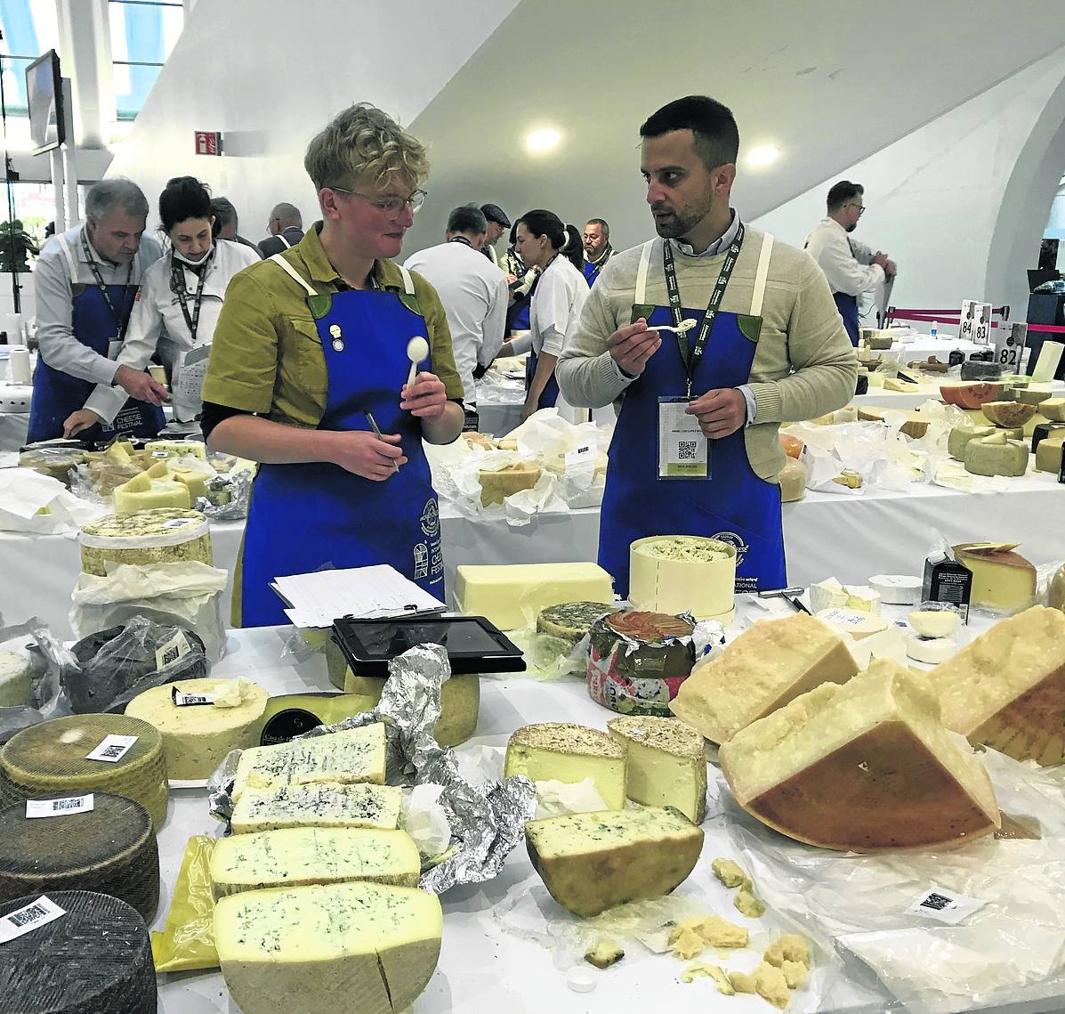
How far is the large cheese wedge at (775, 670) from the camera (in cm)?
143.0
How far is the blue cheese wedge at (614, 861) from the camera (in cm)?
110.2
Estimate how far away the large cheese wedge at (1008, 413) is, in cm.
404.3
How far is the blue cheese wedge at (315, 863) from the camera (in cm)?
101.3
